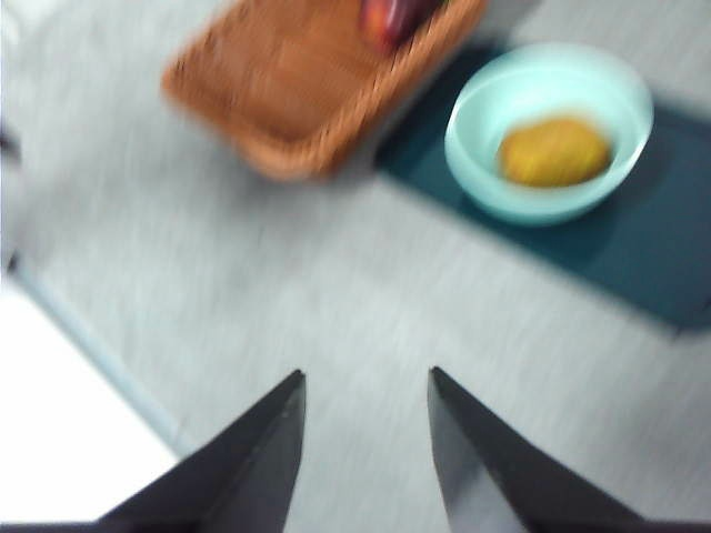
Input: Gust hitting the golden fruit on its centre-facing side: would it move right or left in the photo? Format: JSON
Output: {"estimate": "right"}
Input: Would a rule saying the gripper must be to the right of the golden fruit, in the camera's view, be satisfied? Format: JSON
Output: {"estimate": "no"}
